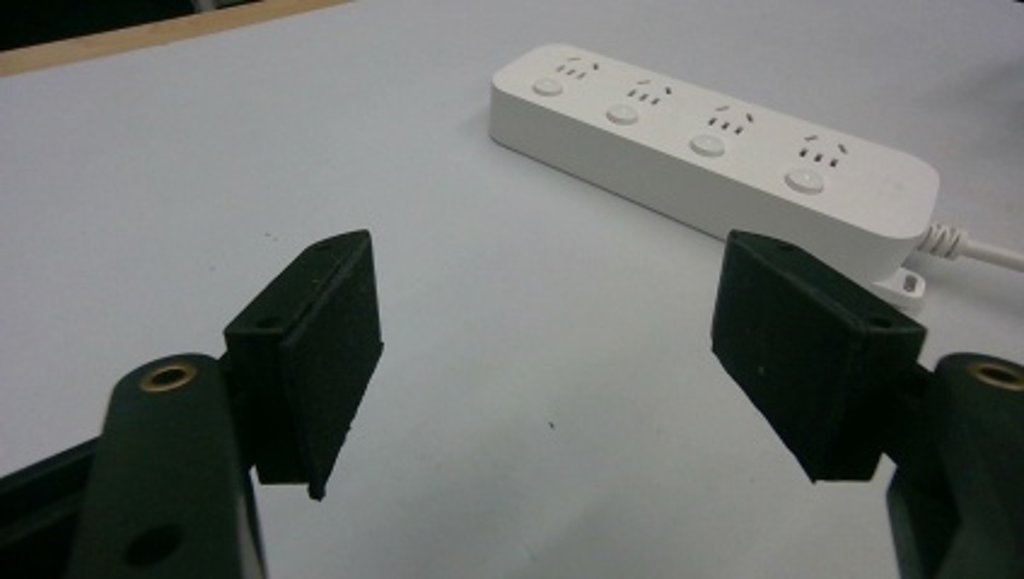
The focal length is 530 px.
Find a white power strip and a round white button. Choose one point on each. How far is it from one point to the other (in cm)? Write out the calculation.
White power strip: at (730, 165), depth ≈ 22.1 cm
Round white button: at (805, 182), depth ≈ 21.1 cm
Gap in the image plane ≈ 2.8 cm
Depth gap = 22.1 − 21.1 = 1.0 cm
Straight-line distance = √(gap in the image plane² + depth gap²) = √(2.8² + 1.0²) = 3.0 cm
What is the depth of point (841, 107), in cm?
31.8
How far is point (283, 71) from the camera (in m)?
0.341
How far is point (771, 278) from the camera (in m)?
0.090
